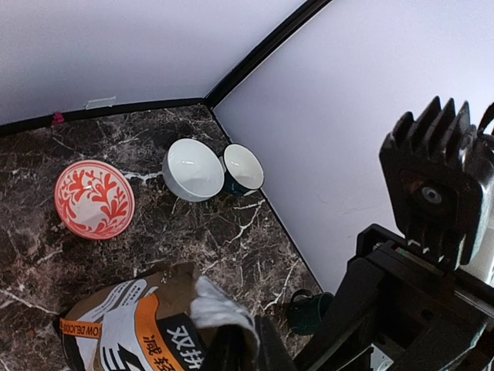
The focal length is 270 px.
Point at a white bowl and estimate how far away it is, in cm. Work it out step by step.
Location: (193, 169)
Edges: (170, 149), (215, 194)
Span in the image = sqrt((215 - 170)**2 + (194 - 149)**2) = 64 px
True span ~ 11.2 cm
Depth = focal length * true span / span in the image = 270 * 11.2 / 64 = 47.2 cm
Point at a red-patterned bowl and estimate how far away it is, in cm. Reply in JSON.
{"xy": [95, 205], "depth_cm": 35.0}
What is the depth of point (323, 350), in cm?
9.4
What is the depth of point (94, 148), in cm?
40.4
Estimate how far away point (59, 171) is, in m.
0.34
